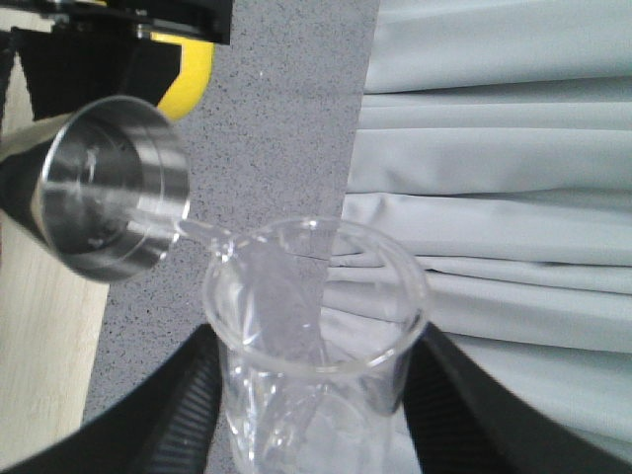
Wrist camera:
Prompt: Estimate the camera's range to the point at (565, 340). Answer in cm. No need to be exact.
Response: From the viewpoint of this photo, the point at (565, 340) is 46cm away.

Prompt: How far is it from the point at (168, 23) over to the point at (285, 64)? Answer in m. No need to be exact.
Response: Measured point to point, the point at (168, 23) and the point at (285, 64) are 0.30m apart.

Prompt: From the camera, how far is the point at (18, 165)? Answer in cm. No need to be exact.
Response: Seen from the camera, the point at (18, 165) lies at a depth of 11cm.

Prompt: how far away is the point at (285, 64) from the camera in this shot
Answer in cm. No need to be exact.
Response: The z-distance from the camera to the point at (285, 64) is 45cm.

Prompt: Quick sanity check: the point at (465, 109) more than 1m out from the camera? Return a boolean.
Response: false

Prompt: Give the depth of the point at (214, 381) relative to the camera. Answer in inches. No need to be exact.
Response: The point at (214, 381) has a depth from the camera of 4in.

